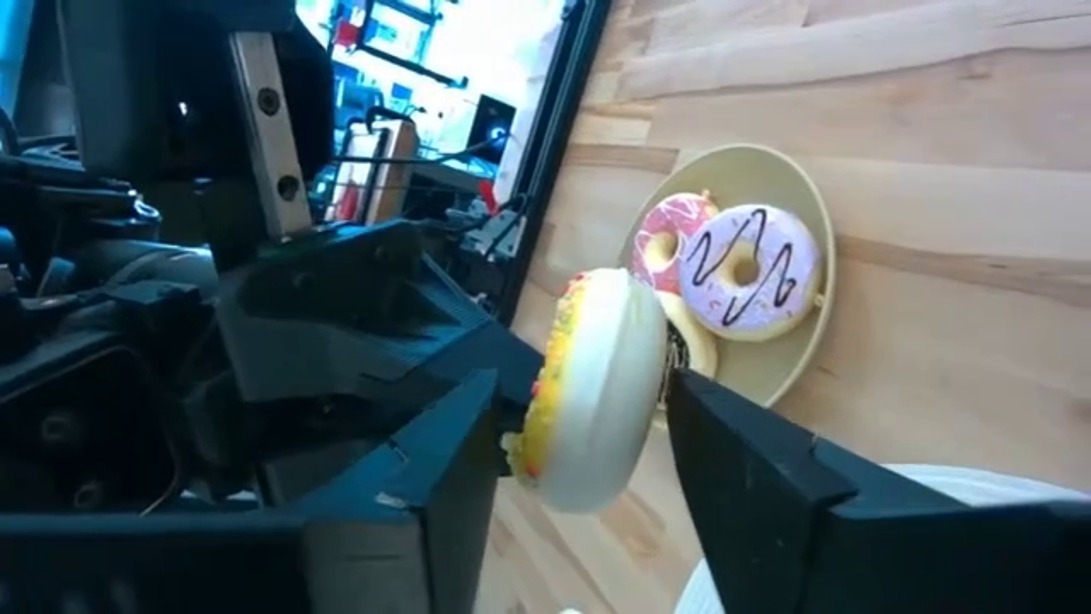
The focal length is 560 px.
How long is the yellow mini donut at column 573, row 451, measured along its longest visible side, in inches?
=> Around 1.7 in, longest side.
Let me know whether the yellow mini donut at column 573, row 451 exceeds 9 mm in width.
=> yes
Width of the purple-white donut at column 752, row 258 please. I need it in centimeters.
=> Close to 8.0 cm.
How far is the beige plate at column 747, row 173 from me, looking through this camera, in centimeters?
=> Looks like 36.3 cm.
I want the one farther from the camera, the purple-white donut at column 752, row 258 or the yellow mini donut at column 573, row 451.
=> The purple-white donut, it's more distant.
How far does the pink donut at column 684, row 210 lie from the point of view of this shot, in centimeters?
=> About 39.2 cm from the camera.
